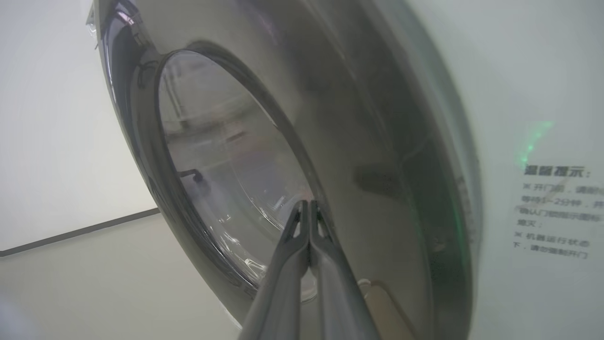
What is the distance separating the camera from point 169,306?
812 mm

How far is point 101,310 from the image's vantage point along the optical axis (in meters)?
0.864

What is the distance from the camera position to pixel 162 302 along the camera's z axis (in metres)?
0.846

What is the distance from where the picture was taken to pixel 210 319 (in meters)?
0.712

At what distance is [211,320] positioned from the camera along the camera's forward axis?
0.710 metres

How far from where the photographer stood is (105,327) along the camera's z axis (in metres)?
0.796

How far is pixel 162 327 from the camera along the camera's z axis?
0.736 m
